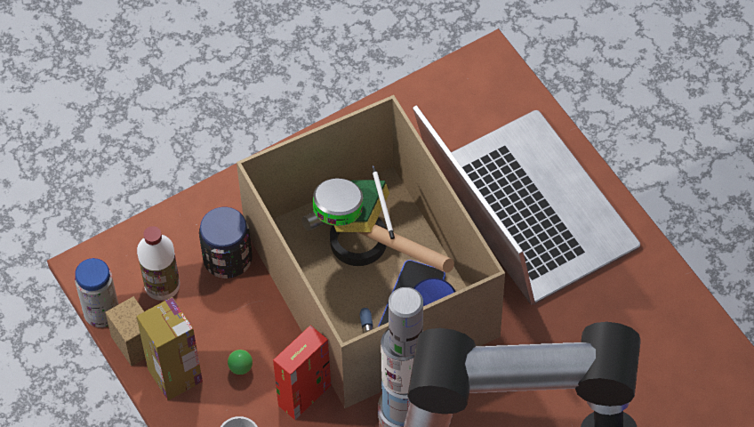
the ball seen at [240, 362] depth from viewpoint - 3.70 m
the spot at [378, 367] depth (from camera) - 3.63 m
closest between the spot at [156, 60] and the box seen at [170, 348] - the box seen at [170, 348]
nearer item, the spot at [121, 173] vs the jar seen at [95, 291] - the jar seen at [95, 291]
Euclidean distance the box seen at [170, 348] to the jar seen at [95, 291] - 0.19 m
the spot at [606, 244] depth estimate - 3.85 m
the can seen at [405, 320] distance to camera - 3.30 m
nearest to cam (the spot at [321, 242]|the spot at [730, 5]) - the spot at [321, 242]
